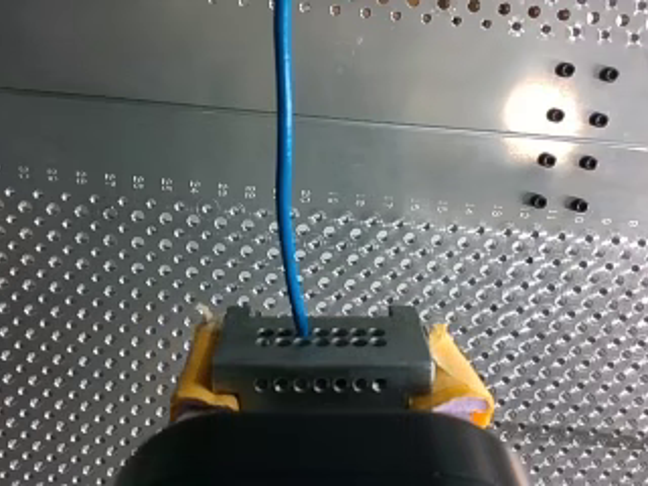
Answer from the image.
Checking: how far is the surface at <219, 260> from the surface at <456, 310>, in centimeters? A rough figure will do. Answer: Straight line: 18 cm.
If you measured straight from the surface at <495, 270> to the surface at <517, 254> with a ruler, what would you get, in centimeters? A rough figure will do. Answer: Around 2 cm, point to point.
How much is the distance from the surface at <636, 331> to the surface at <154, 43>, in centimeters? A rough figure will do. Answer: Roughly 41 cm in a straight line.
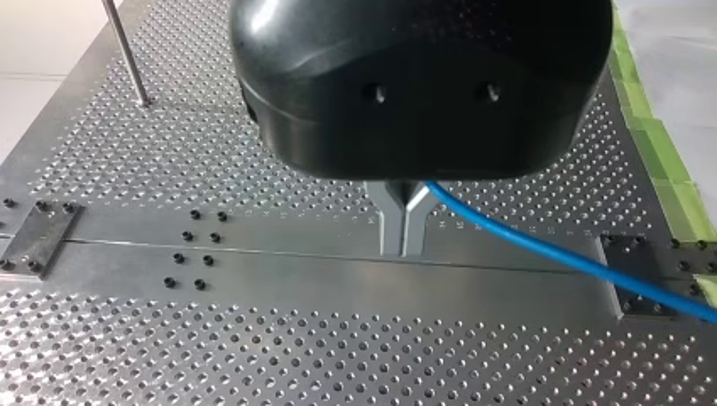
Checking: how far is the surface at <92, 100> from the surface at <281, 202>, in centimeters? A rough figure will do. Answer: Straight line: 33 cm.
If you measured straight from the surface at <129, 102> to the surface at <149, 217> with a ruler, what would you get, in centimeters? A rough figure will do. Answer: Around 22 cm, point to point.
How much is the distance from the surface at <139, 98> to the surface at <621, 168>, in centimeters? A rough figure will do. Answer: Roughly 63 cm in a straight line.
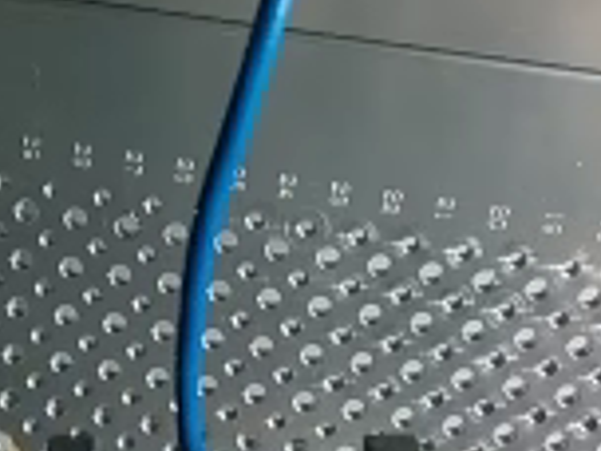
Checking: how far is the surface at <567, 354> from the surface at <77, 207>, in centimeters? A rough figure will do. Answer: Straight line: 20 cm.
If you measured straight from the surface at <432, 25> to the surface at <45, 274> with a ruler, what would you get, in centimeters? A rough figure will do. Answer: Around 18 cm, point to point.
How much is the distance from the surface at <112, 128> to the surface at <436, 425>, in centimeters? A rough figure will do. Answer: Roughly 17 cm in a straight line.
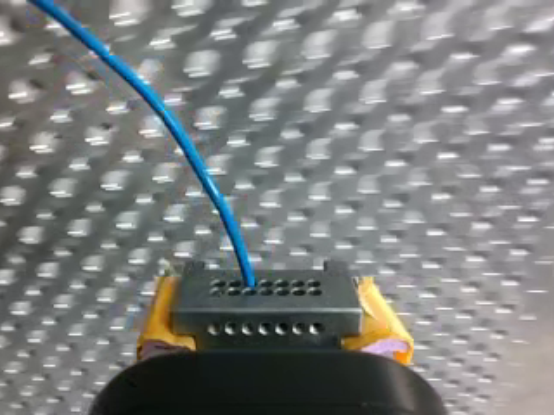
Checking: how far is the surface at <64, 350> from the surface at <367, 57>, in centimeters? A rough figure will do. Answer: Straight line: 20 cm.
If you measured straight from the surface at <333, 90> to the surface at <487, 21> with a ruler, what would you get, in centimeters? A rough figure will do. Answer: Around 5 cm, point to point.
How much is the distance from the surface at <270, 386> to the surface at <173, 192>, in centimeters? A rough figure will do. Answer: Roughly 14 cm in a straight line.
